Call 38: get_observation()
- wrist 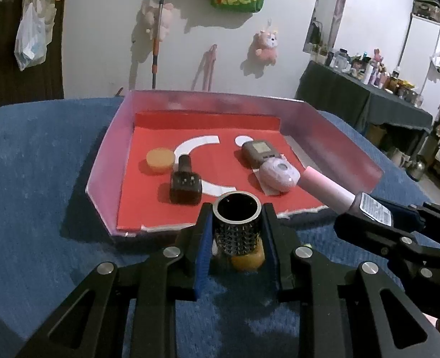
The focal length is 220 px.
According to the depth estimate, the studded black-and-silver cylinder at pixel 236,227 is 10.9 cm from the camera.
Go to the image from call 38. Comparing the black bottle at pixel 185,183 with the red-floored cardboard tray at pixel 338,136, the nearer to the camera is the black bottle.
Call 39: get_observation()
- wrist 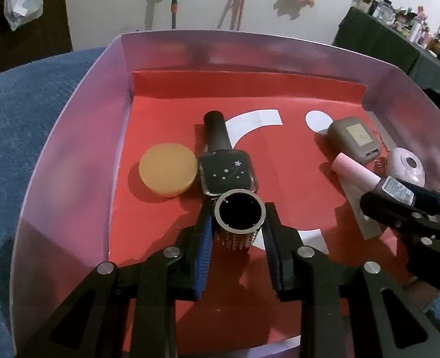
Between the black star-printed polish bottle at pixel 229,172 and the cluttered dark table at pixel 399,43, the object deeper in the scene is the cluttered dark table.
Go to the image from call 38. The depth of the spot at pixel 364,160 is 25.4 cm.
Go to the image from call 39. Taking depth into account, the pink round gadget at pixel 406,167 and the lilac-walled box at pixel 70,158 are 24.5 cm apart.
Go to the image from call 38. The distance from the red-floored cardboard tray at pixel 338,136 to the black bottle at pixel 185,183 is 24.1 cm.
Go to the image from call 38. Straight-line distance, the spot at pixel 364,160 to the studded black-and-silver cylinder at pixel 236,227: 24.3 cm.
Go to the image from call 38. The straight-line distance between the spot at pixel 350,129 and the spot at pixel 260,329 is 54.7 cm.
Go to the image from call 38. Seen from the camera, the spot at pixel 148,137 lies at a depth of 32.3 cm.
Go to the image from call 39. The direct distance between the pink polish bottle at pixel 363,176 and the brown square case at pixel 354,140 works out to 3.9 cm.
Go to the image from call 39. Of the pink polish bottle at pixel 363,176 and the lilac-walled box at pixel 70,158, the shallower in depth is the lilac-walled box.
